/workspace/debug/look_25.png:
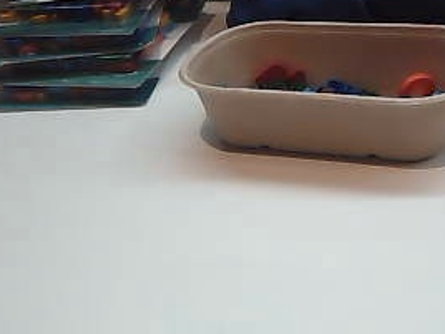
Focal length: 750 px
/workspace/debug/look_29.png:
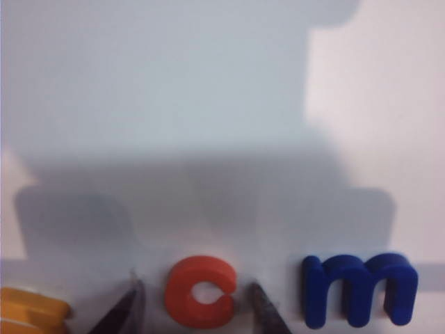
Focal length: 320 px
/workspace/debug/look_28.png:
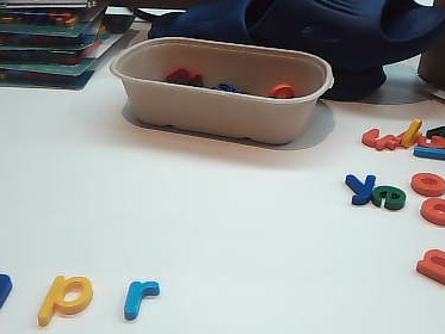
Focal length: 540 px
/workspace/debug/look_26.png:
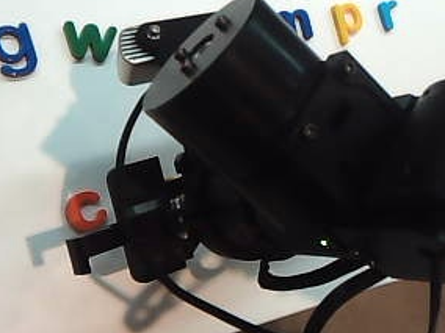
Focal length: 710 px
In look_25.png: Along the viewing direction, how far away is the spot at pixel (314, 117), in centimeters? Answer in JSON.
{"result_cm": 44.4}

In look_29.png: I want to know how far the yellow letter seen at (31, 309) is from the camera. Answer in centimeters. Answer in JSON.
{"result_cm": 9.9}

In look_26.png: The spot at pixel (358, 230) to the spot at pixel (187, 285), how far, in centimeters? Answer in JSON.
{"result_cm": 23.2}

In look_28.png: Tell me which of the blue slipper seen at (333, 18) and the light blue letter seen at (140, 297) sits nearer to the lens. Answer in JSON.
{"result": "light blue letter"}

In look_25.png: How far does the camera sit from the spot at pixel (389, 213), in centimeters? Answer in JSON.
{"result_cm": 40.4}

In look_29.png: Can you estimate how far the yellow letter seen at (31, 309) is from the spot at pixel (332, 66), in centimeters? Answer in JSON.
{"result_cm": 11.4}

